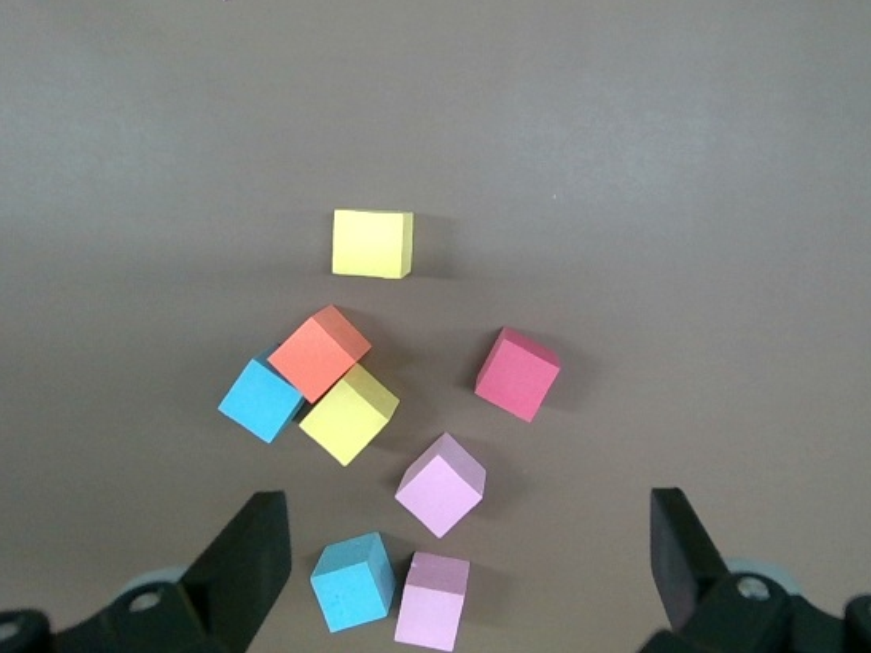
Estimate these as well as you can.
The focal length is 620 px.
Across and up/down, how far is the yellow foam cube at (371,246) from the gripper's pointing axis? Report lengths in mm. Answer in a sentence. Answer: The alignment correction needed for the yellow foam cube at (371,246) in the tool frame is 111 millimeters left and 39 millimeters up.
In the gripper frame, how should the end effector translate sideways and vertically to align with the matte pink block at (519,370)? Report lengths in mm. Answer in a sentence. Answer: Aligning the claw with the matte pink block at (519,370) in the end effector's frame takes 22 millimeters right and 75 millimeters down.
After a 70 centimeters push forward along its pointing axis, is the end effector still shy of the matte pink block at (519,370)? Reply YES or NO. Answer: NO
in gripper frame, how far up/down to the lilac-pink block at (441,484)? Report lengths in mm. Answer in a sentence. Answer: The gripper's vertical error to the lilac-pink block at (441,484), expressed in its own frame, is 184 millimeters down.
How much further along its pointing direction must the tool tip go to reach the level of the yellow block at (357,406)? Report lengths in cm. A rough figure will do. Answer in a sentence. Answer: Along the tool axis, the yellow block at (357,406) sits beyond the tool tip by 40 centimeters.
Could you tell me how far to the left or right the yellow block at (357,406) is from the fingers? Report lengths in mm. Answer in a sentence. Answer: Laterally, the yellow block at (357,406) lies away from the gripper tips by 129 millimeters left.
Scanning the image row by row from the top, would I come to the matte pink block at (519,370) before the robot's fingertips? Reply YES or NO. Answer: YES.
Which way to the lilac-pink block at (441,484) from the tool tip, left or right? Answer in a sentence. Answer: The lilac-pink block at (441,484) is positioned to the gripper's left.
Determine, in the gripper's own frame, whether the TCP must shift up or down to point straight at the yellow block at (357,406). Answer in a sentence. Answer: In gripper coordinates, the vertical direction toward the yellow block at (357,406) is down.
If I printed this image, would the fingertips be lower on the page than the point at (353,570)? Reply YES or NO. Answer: NO.
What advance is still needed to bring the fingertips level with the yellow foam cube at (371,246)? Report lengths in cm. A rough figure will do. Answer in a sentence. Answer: The yellow foam cube at (371,246) lies ahead of the gripper tips, along the gripper axis, by 40 centimeters.
